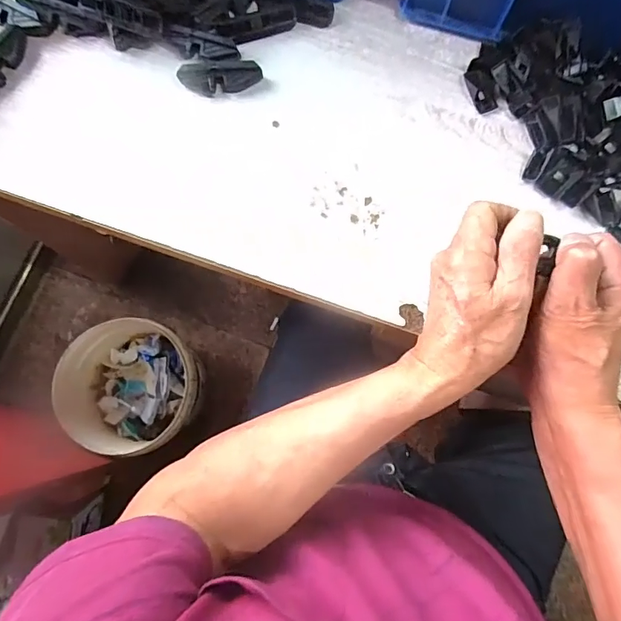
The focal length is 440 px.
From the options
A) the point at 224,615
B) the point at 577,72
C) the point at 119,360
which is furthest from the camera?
the point at 119,360

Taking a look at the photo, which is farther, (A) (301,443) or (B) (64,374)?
(B) (64,374)

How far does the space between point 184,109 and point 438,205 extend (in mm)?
244

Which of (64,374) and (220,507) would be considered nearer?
(220,507)

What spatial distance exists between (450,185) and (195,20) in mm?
271

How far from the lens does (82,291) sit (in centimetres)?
113.0

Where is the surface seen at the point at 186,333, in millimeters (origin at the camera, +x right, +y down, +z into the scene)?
(-303, 56, 1085)

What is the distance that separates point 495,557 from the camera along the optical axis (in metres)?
0.35

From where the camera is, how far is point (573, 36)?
36.4 centimetres

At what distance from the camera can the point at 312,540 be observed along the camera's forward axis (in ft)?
1.06

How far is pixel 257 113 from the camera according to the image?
399 mm

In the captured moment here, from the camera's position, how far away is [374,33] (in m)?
0.41

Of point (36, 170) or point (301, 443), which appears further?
point (36, 170)

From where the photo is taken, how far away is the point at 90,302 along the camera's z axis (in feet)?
3.74

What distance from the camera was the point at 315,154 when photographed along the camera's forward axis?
0.39 m

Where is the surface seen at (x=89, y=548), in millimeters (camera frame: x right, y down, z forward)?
(-134, 144, 268)

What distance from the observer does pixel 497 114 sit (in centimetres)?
39.7

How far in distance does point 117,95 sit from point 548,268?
0.39 m

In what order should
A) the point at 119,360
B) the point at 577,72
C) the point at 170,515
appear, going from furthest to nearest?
the point at 119,360, the point at 577,72, the point at 170,515

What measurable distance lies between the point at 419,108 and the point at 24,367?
115.2 centimetres

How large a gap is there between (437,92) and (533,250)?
0.20 metres

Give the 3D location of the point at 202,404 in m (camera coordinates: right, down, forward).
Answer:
(-0.268, 0.233, 1.097)

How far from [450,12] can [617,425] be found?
0.36m
